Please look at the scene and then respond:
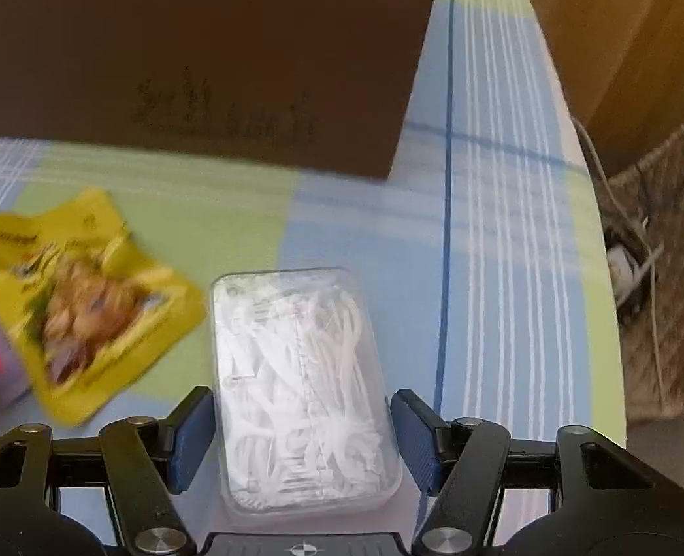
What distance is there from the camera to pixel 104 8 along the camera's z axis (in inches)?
6.21

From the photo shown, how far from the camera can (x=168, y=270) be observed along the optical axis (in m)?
0.191

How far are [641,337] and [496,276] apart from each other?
0.505m

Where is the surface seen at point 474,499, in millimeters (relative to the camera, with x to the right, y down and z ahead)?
(21, 33, 67)

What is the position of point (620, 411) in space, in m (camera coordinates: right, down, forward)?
(0.124, 0.058, 0.185)

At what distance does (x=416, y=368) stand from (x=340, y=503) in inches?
3.15

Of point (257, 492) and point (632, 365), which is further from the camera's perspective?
point (632, 365)

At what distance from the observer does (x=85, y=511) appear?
0.139 meters

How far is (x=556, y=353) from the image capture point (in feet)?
0.646

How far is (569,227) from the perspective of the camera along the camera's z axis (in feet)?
0.770

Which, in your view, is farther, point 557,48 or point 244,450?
point 557,48

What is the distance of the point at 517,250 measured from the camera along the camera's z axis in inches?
8.76

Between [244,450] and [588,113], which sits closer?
[244,450]

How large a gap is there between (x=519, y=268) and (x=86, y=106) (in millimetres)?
224

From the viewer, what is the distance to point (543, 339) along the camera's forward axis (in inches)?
7.85

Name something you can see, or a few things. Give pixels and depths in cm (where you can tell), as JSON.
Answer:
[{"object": "clear plastic floss-pick box", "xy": [302, 386]}, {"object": "brown cardboard box", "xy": [148, 53], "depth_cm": 17.9}]

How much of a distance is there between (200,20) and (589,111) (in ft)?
2.517

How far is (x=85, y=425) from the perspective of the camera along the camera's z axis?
0.159 m
